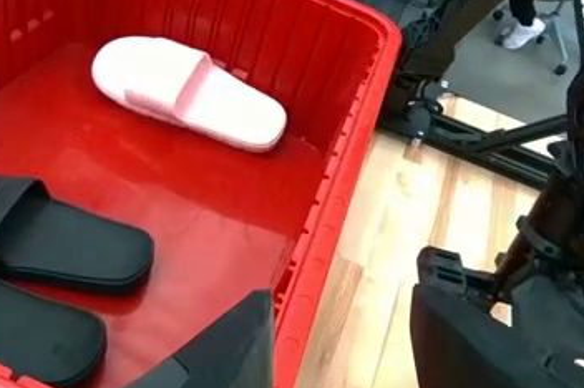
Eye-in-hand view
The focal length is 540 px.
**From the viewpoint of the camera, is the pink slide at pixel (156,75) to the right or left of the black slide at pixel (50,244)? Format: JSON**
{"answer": "right"}

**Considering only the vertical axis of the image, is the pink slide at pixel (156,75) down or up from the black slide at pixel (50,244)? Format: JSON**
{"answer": "up"}

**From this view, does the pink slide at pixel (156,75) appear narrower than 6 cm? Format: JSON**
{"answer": false}

